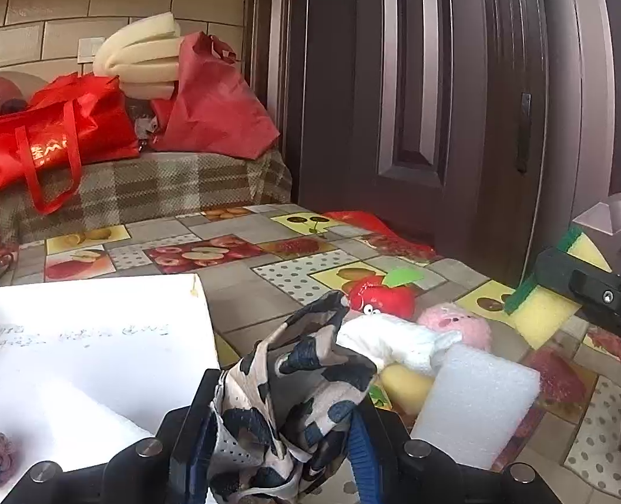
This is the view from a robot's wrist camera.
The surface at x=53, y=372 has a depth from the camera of 22.7 cm.
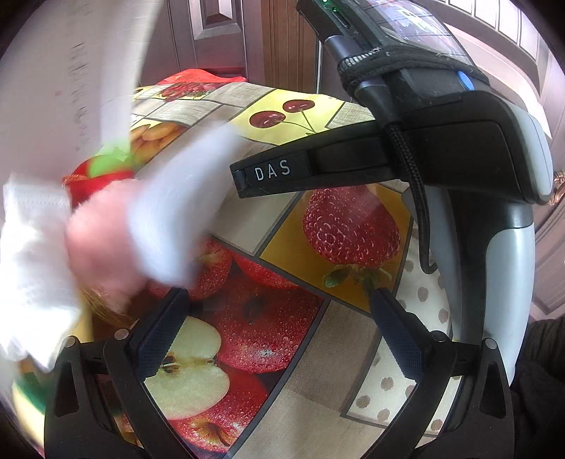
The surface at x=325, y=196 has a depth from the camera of 15.0 cm.
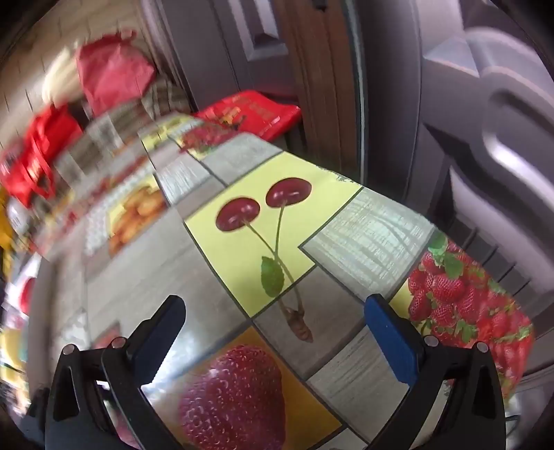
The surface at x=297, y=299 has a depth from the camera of 11.4 cm.
